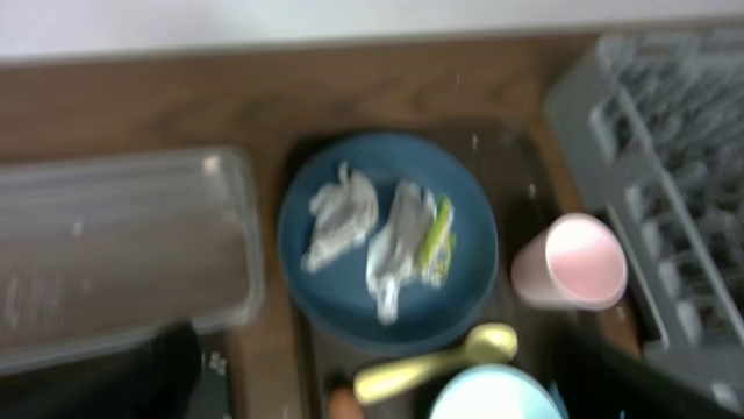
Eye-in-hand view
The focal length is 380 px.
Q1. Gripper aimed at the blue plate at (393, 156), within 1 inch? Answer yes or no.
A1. no

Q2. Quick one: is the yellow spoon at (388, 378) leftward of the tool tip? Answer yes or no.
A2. no

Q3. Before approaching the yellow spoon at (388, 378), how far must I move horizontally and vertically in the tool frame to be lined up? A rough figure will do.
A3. The in-plane displacement from the gripper axis to the yellow spoon at (388, 378) amounts to 1 inch right and 8 inches down.

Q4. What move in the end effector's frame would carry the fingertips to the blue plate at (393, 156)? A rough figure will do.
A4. In the gripper frame, the offset from the fingertips to the blue plate at (393, 156) is 1 inch right, 2 inches down and 12 inches forward.

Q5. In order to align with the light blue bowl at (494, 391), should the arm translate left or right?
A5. Right for the light blue bowl at (494, 391).

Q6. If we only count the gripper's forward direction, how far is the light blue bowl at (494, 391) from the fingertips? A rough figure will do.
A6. 6 inches along the approach axis.

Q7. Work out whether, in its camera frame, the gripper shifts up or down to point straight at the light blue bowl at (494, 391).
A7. Head down to aim at the light blue bowl at (494, 391).

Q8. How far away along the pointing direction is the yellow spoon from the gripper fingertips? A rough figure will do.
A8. 6 inches forward.

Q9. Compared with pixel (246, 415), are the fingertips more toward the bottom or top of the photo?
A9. The fingertips are nearer the top of the photo than pixel (246, 415).

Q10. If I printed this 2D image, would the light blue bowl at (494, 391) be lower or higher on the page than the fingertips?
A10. The light blue bowl at (494, 391) is lower in the 2D image.

